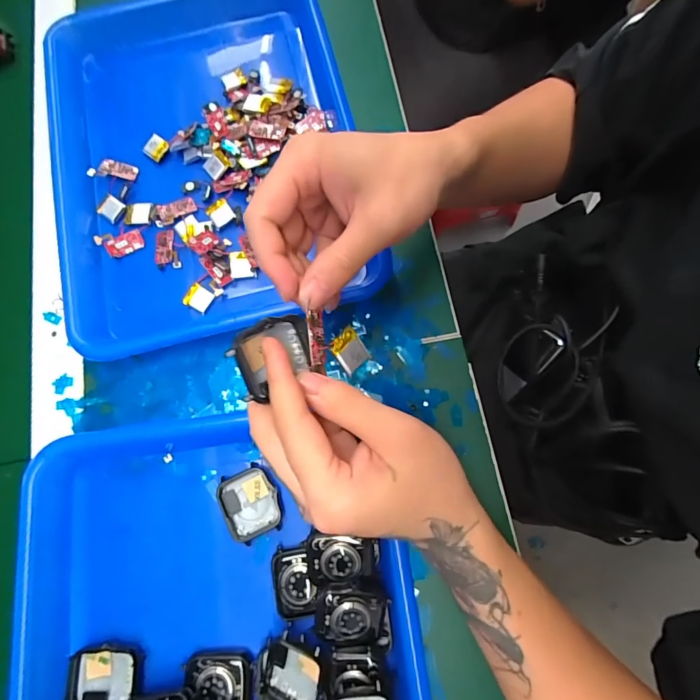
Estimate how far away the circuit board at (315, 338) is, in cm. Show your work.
Endpoints: (313, 310), (320, 373)
Actual span ≈ 3.4 cm
Apparent span = sqrt((320 - 313)^2 + (373 - 310)^2) = 63 px
Focal length ≈ 390 px
Distance from the camera = focal length * actual span / apparent span = 390 * 3.4 / 63 = 21.0 cm
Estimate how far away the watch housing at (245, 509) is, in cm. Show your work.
Endpoints: (236, 474), (263, 535)
Actual span ≈ 4.7 cm
Apparent span = sqrt((263 - 236)^2 + (535 - 474)^2) = 67 px
Distance from the camera = focal length * actual span / apparent span = 390 * 4.7 / 67 = 27.4 cm
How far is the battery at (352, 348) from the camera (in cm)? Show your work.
Endpoints: (339, 335), (360, 367)
Actual span ≈ 2.1 cm
Apparent span = sqrt((360 - 339)^2 + (367 - 335)^2) = 38 px
Distance from the camera = focal length * actual span / apparent span = 390 * 2.1 / 38 = 21.6 cm
